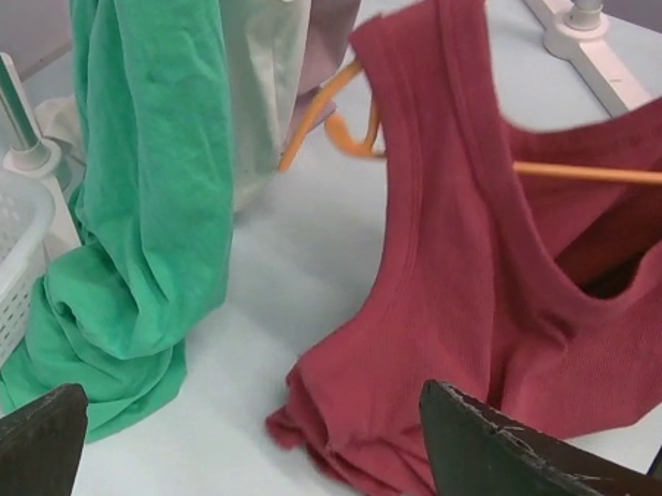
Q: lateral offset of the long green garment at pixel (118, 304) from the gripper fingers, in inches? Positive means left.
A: +3.8
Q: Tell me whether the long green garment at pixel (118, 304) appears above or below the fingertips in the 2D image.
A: above
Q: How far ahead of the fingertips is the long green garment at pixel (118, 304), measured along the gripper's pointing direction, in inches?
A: 7.4
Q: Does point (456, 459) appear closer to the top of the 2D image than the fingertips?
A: no
